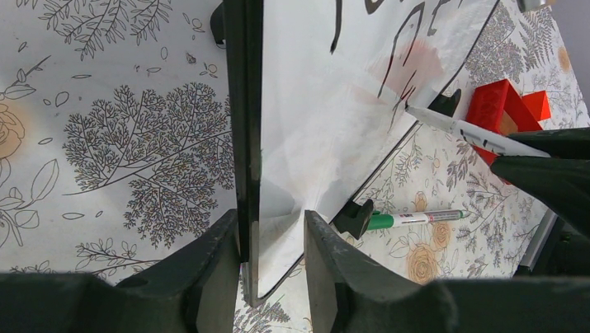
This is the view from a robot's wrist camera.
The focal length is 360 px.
[request] please estimate depth for the spot at pixel [573, 172]
[reply] 16.6 cm.
[request] Tell me how far into the scene the red block located at [504, 103] sits, measured from the camera.
[reply] 35.7 cm.
[request] Which one is deeper in the image, the green marker located at [413, 217] or the spot at pixel [157, 260]?
[reply] The green marker located at [413, 217].
[request] the depth at the spot at pixel [307, 220]?
[reply] 13.0 cm.
[request] If you measured straight from the green marker located at [413, 217] to the red block located at [504, 103] with a ruler, what would you get?
[reply] 16.2 cm.
[request] Estimate depth: the spot at pixel [68, 86].
[reply] 16.8 cm.
